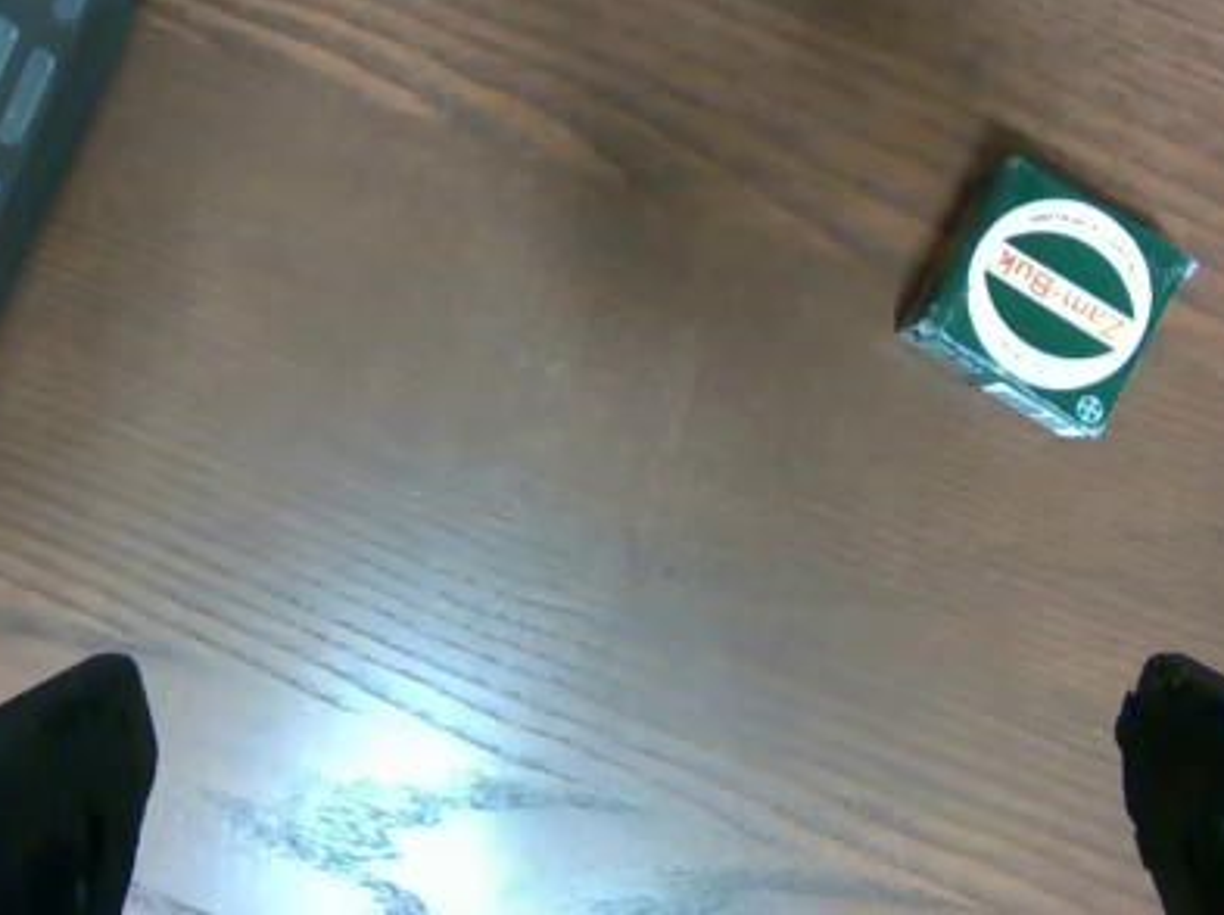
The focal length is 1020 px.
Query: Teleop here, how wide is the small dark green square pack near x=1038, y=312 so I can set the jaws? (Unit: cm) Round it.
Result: I'd say 6 cm.
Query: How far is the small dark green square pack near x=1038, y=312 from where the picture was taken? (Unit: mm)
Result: Approximately 298 mm.
